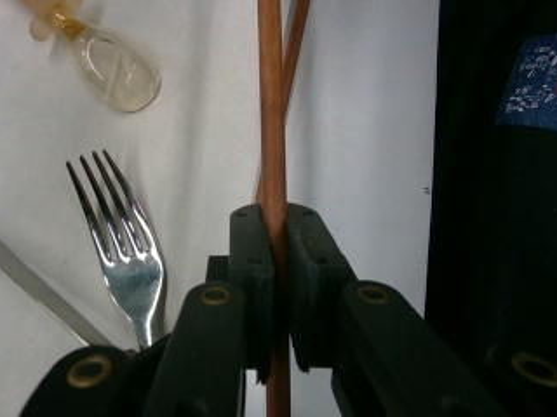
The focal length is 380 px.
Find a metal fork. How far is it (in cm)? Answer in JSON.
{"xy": [126, 244], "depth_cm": 15.1}
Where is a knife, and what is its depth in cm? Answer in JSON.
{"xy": [18, 271], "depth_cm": 15.0}
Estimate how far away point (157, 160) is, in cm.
15.9
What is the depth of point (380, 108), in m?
0.162
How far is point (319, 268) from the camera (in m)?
0.072
